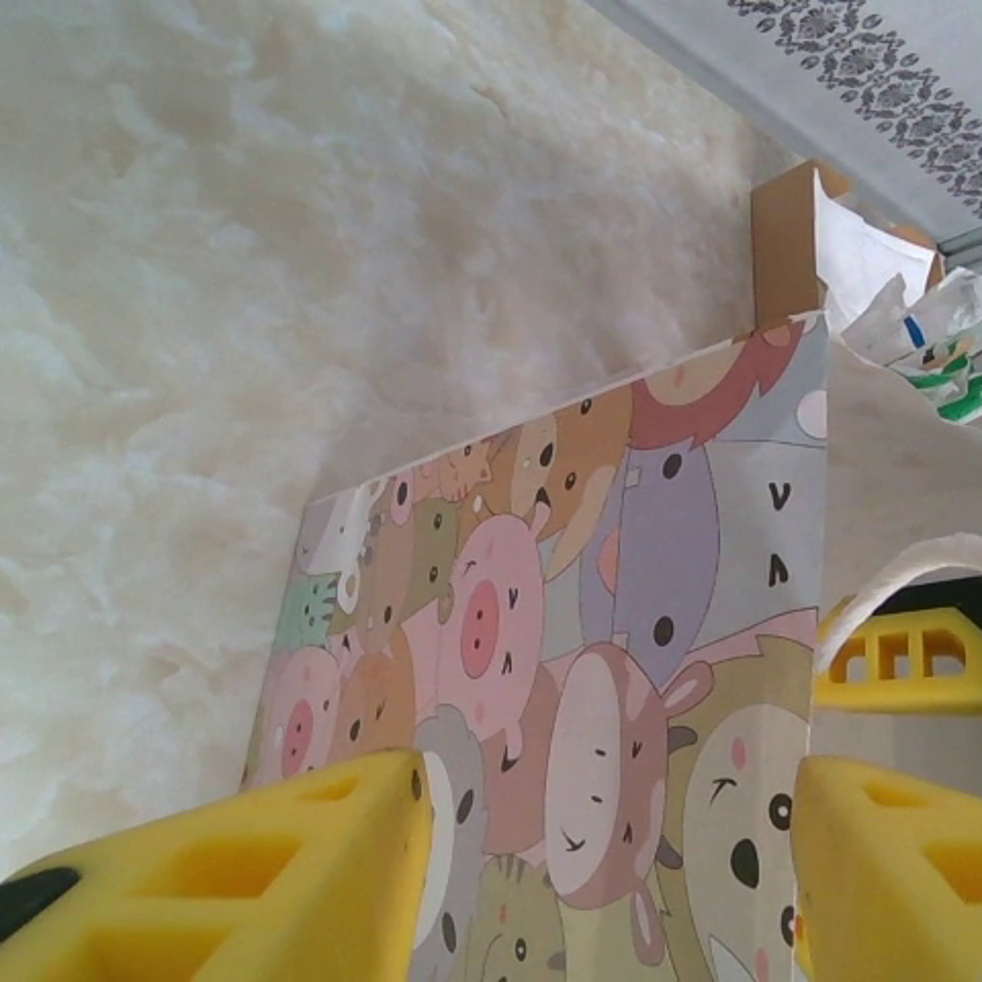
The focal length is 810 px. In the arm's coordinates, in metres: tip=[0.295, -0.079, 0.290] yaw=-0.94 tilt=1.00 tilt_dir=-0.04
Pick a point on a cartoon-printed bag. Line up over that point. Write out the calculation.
Cartoon-printed bag: pixel (563, 604)
Going straight down, the gripper lands at: (81, 734)
Offset right in the picture ≈ 0.053 m
Offset up in the picture ≈ 0.033 m
Picture right, in the arm's axes = (cos(yaw), sin(yaw)) = (cos(-0.94), sin(-0.94)) = (0.590, -0.808)
Picture up, in the arm's axes = (-sin(yaw), cos(yaw)) = (0.808, 0.590)
Move = offset right * picture right + offset up * picture up = 0.053 * (0.590, -0.808) + 0.033 * (0.808, 0.590) = (0.058, -0.023) m
Target = tip + move = (0.295, -0.079) + (0.058, -0.023) = (0.353, -0.102) m
Distance to move = sqrt(0.058^2 + (-0.023)^2) = 0.062 m
Lined up before the move (within 0.02 m)? 0.062 >= 0.02, so no
